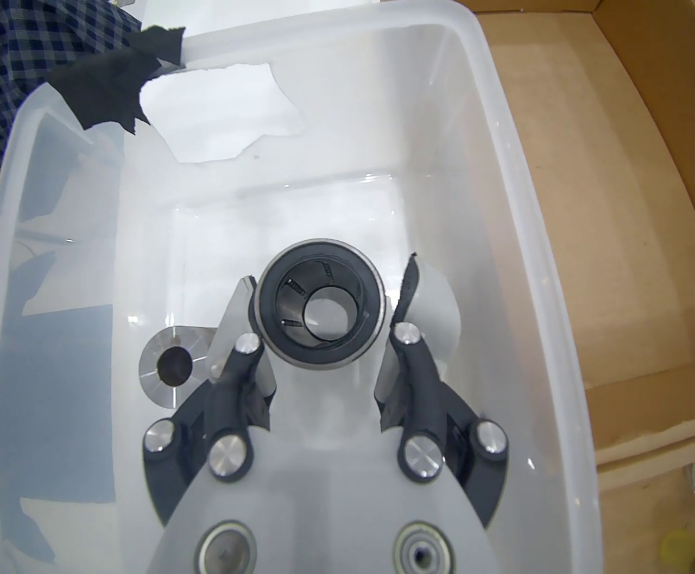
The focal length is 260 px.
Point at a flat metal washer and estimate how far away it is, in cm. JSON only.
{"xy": [174, 366], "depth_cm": 12.4}
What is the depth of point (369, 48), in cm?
10.4
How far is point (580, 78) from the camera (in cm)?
18.8
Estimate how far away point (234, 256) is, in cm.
18.6
